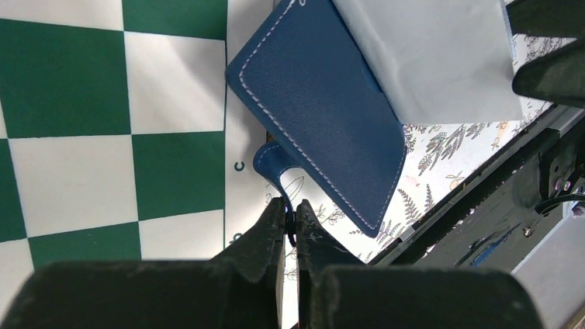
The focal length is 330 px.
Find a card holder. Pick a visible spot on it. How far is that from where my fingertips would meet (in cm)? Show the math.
Where the fingertips would meet: at (289, 206), depth ≈ 14.9 cm
Card holder: at (301, 81), depth ≈ 12.4 cm
Ahead = object depth − fingertip depth = 12.4 − 14.9 = -2.5 cm
Right of the fingertips ≈ 0.5 cm
Down from the fingertips ≈ -5.0 cm
Straight-line distance = √(ahead² + right² + down²) = √((-2.5)² + 0.5² + (-5.0)²) = 5.6 cm
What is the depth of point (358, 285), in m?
0.033
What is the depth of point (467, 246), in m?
0.282
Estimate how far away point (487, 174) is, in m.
0.272
